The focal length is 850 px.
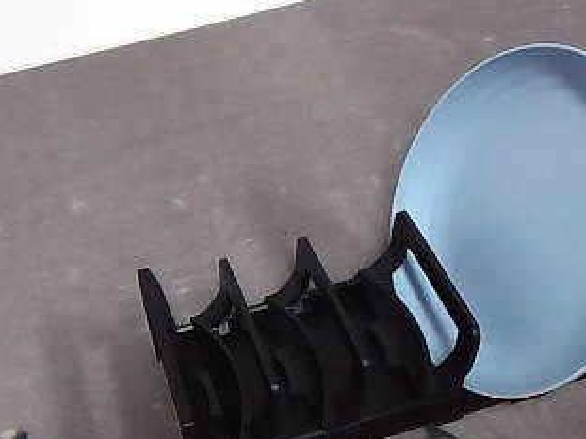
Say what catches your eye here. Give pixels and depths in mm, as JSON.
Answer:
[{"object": "light blue plate", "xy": [528, 217], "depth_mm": 525}, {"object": "rack", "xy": [323, 362], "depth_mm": 530}]

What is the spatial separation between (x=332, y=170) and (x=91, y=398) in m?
0.273

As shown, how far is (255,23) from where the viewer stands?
2.785 feet

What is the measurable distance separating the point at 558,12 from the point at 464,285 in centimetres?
38.7

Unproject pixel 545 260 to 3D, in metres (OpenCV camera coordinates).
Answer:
(0.145, 0.025, 0.506)

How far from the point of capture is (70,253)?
63.5 centimetres

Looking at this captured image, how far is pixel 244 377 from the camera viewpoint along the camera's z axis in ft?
1.726

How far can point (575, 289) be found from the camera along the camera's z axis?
483mm

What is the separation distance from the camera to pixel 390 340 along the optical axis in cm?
55.0

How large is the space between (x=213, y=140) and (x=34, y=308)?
0.218 m

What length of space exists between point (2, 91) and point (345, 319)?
453 mm

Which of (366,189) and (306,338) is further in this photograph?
(366,189)

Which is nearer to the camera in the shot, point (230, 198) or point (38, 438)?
point (38, 438)

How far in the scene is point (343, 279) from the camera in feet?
2.018

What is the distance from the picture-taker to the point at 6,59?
0.791 m

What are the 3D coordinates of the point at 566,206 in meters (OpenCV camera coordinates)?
(0.154, -0.007, 0.502)

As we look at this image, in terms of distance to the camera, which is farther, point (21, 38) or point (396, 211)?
point (21, 38)

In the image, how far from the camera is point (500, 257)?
539 millimetres
